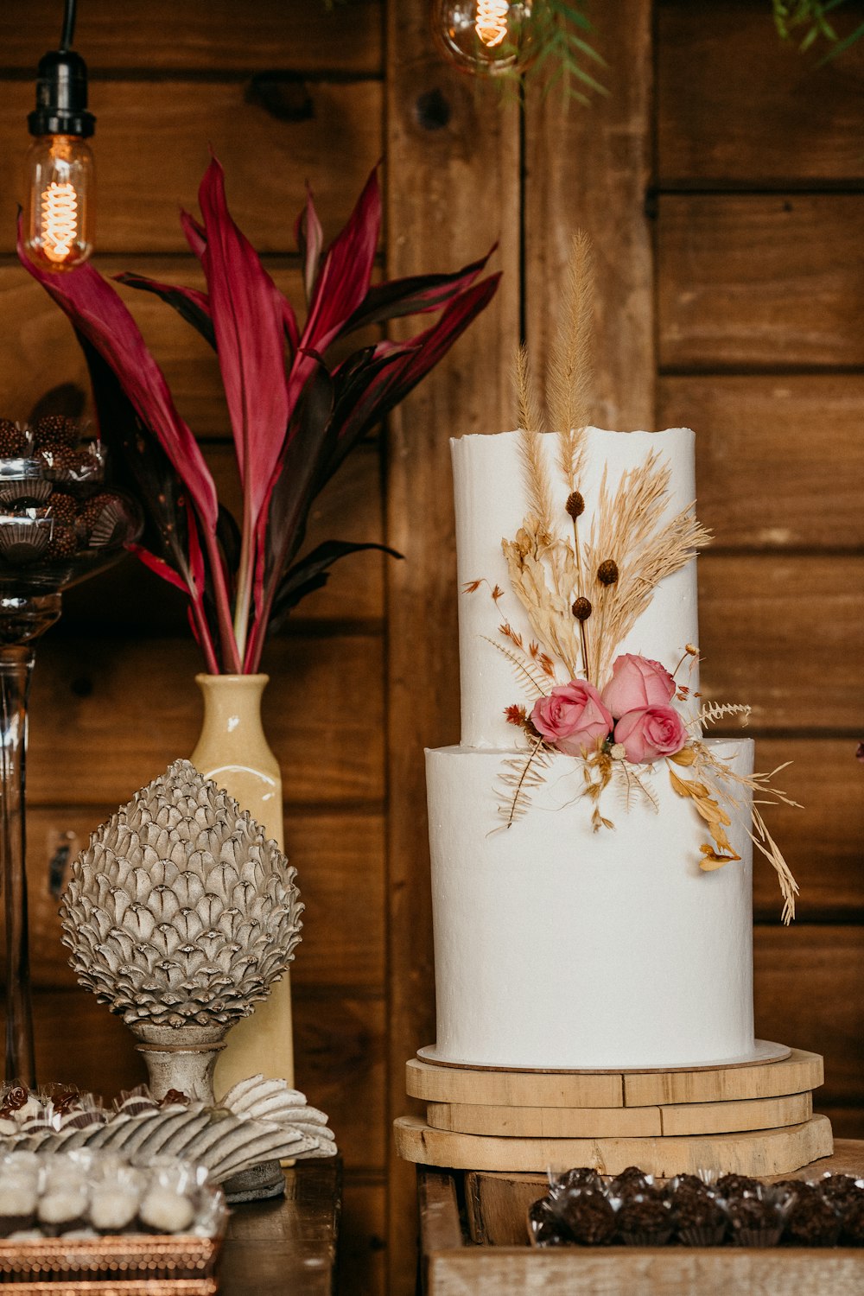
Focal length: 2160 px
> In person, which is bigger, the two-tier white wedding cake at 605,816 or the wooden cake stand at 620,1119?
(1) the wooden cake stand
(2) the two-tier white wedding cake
2
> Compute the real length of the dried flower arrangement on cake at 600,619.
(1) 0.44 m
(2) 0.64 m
1
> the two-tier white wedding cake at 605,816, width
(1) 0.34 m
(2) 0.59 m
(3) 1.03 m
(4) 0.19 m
4
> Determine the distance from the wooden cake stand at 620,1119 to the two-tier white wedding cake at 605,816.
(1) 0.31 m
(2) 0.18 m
2
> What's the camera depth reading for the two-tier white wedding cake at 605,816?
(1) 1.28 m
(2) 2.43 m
1
